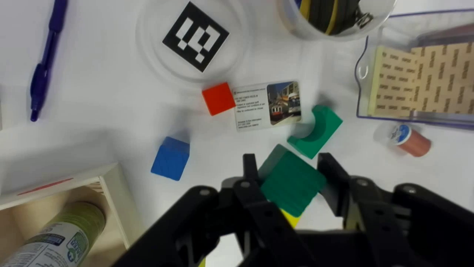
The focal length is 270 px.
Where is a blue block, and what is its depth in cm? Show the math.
Position in the image: (171, 158)
Endpoints: (157, 153), (185, 164)
Size in the image = √((185 − 157)² + (164 − 153)²) = 30 px
Physical size ≈ 2.9 cm
Distance = focal length × physical size / size in the image = 270 × 2.9 / 30 = 26.1 cm
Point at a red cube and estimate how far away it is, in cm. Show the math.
Position in the image: (218, 98)
Endpoints: (206, 104), (232, 93)
Size in the image = √((232 − 206)² + (104 − 93)²) = 28 px
Physical size ≈ 3.1 cm
Distance = focal length × physical size / size in the image = 270 × 3.1 / 28 = 29.9 cm
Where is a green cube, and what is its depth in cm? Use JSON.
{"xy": [292, 182], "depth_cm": 15.0}
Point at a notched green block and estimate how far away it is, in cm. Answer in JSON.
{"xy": [316, 131], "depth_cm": 34.4}
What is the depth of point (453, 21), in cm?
30.9
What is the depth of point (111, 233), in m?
0.330
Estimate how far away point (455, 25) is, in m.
0.304
